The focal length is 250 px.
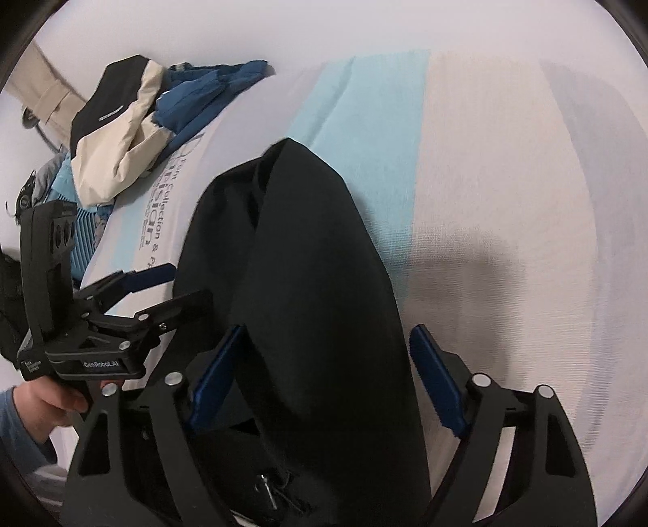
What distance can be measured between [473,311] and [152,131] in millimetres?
511

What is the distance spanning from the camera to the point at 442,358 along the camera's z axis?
8.3 cm

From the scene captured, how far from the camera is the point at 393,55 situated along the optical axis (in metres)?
0.220

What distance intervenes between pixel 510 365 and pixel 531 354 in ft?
0.051

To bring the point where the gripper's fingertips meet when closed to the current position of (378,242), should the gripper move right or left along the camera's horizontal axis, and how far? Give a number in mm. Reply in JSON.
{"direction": "right", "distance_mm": 31}

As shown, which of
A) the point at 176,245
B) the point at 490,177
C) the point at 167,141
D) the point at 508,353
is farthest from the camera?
the point at 167,141

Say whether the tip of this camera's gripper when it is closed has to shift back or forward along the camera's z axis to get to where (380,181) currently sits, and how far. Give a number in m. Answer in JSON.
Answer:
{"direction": "forward", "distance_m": 0.051}

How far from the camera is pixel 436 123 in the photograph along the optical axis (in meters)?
0.173

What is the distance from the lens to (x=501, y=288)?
126 millimetres

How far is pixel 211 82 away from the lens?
275mm

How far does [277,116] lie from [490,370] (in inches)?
12.56

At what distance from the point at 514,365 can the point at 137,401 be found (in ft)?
0.596

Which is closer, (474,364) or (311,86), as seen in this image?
(474,364)

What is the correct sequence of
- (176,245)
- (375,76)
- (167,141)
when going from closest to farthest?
(375,76) < (176,245) < (167,141)

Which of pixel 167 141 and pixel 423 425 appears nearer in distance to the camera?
pixel 423 425

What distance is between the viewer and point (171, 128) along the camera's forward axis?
1.044 feet

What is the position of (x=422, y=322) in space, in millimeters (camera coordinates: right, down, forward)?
(55, 35, 140)

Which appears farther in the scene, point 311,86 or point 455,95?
point 311,86

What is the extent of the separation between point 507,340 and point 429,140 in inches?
6.20

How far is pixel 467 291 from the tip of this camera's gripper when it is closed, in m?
0.084

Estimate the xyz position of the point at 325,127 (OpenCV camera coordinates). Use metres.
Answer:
(-0.006, -0.135, 0.220)

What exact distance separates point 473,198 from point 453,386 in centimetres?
12.9

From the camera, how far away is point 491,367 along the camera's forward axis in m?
0.114

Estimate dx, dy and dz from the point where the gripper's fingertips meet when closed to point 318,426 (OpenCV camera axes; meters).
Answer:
(-0.006, 0.025, -0.048)

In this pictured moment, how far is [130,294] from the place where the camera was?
288 millimetres

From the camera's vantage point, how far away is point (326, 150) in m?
0.211

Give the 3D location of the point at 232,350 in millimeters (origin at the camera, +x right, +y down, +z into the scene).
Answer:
(-40, 35, 91)
